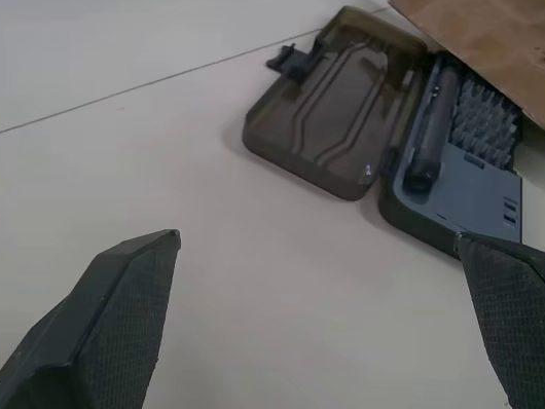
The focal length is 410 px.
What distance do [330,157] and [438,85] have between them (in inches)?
4.78

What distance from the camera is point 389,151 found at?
237mm

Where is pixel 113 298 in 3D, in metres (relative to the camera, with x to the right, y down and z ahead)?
(-0.026, 0.015, 0.066)

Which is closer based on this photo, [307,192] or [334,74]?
[307,192]

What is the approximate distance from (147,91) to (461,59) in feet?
0.756

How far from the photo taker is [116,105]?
0.222 m

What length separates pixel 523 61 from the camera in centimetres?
29.1

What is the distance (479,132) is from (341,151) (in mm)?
106

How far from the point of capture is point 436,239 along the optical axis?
0.693ft

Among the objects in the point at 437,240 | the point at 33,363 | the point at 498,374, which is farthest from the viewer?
the point at 437,240

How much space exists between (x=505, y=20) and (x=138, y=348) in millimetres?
345

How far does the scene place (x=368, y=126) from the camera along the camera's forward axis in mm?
252

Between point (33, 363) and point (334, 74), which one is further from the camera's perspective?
point (334, 74)

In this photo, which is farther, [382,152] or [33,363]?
[382,152]

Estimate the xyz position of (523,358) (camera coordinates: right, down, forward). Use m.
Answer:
(0.046, 0.028, 0.072)

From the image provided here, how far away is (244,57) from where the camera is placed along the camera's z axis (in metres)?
0.282

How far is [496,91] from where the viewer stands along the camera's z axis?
29.7cm

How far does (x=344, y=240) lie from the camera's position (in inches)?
8.02

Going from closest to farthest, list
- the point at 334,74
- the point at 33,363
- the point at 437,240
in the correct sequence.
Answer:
1. the point at 33,363
2. the point at 437,240
3. the point at 334,74

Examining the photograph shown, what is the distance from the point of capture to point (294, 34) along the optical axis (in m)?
0.320

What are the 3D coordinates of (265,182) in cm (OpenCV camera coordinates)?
(-0.3, -1.2, 21.6)

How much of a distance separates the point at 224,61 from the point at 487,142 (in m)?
0.182

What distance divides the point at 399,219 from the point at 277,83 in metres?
0.117
